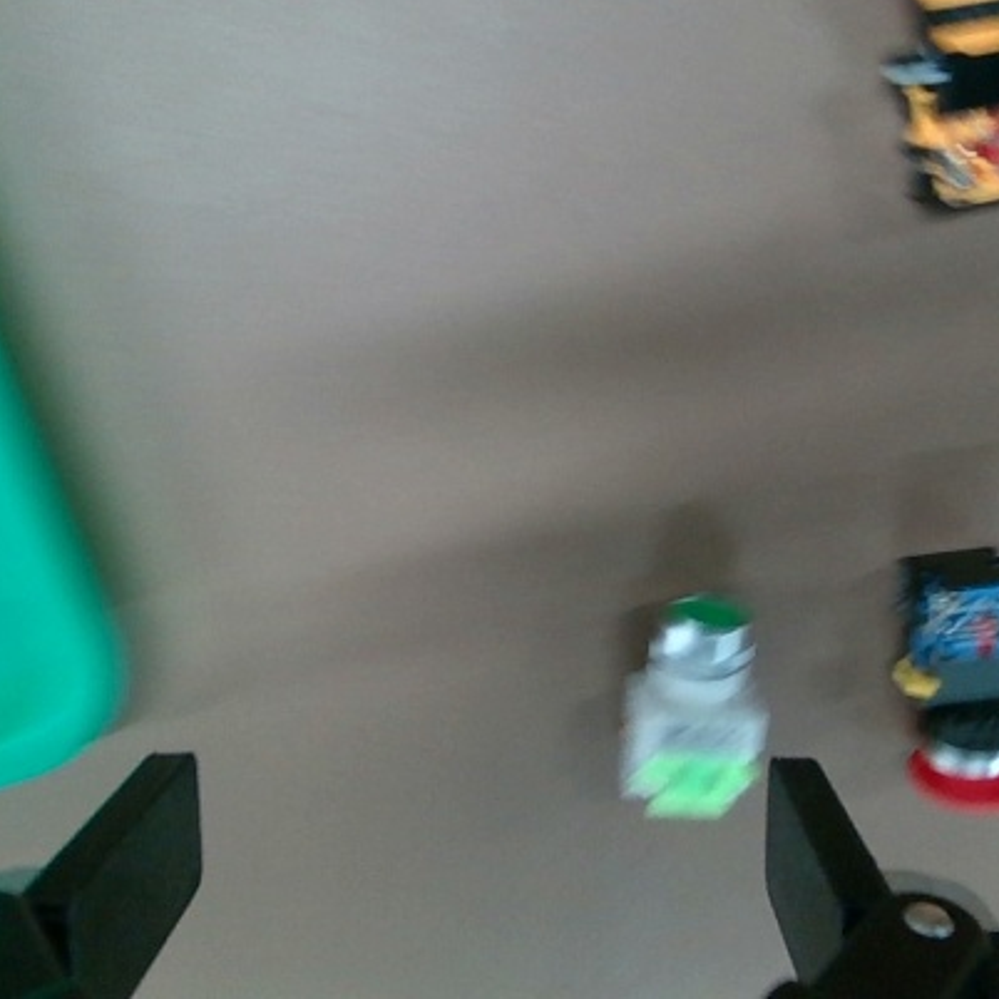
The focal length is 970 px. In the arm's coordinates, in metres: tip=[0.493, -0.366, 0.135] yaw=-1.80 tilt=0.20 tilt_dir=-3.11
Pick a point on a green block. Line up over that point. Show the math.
Green block: pixel (694, 714)
Where the gripper would land: (490, 485)
Error right in the image ~ 0.061 m
Error up in the image ~ -0.067 m
Image right, in the arm's axes = (cos(yaw), sin(yaw)) = (cos(-1.80), sin(-1.80)) = (-0.227, -0.974)
Image up, in the arm's axes = (-sin(yaw), cos(yaw)) = (0.974, -0.227)
Move = error right * image right + error up * image up = 0.061 * (-0.227, -0.974) + (-0.067) * (0.974, -0.227) = (-0.079, -0.044) m
Goal = tip + move = (0.493, -0.366) + (-0.079, -0.044) = (0.414, -0.410) m
Length of the move = sqrt((-0.079)**2 + (-0.044)**2) = 0.090 m
Lined up to begin with (within 0.02 m)? 0.090 >= 0.02, so no
